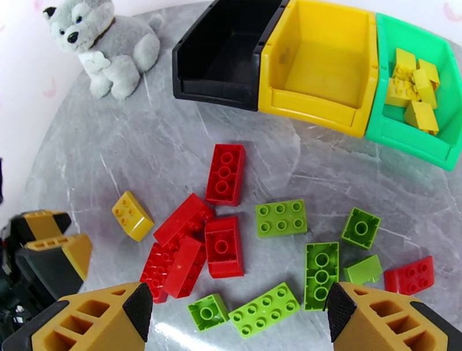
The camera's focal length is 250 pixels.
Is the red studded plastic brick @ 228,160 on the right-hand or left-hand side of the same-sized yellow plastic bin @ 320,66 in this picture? left
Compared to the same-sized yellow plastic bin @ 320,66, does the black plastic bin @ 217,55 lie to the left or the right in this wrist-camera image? left
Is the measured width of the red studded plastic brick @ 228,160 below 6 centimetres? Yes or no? yes
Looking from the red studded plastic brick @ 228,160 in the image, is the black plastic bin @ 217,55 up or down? up
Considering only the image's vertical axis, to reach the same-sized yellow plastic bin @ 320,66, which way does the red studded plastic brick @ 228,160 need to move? up
